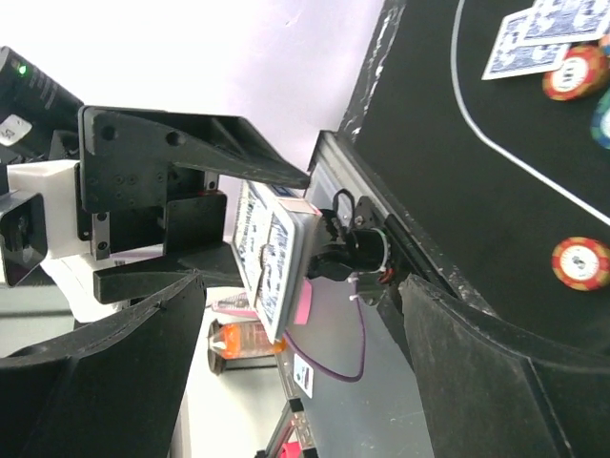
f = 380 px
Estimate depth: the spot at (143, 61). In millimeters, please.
579 millimeters
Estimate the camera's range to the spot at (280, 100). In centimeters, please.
68.6 centimeters
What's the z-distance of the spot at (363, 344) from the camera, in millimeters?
595 millimeters
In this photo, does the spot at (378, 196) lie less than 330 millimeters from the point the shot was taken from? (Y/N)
N
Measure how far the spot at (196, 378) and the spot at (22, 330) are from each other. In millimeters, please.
1391 millimeters
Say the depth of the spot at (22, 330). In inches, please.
104.9 inches
